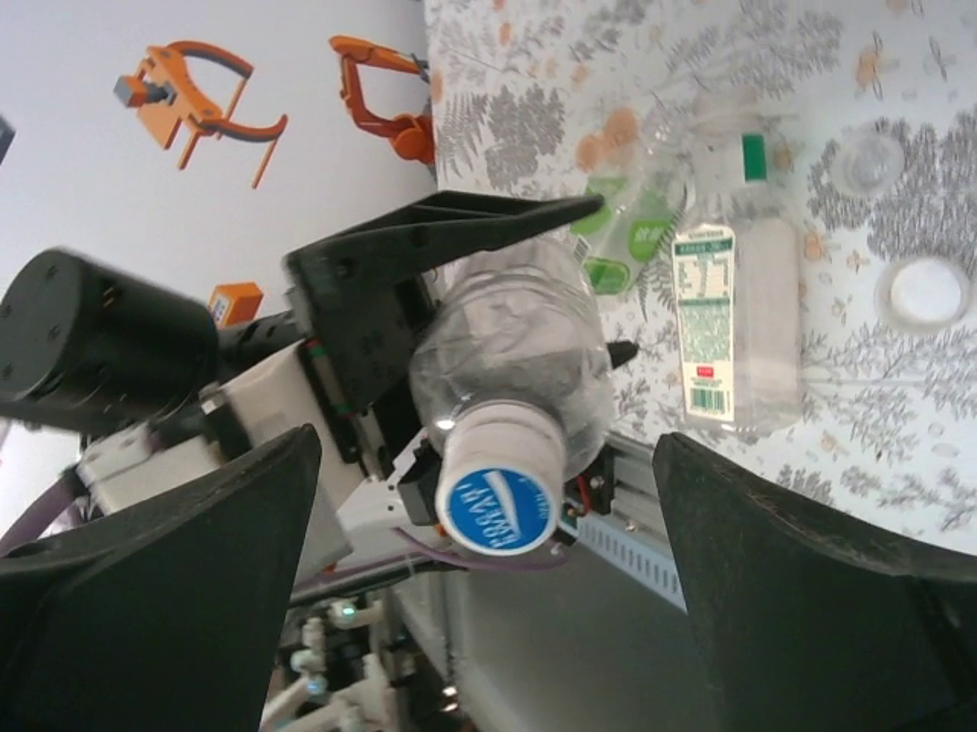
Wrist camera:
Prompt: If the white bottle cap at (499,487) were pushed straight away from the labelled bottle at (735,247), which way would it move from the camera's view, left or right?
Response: left

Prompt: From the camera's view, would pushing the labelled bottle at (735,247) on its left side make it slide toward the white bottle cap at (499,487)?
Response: no

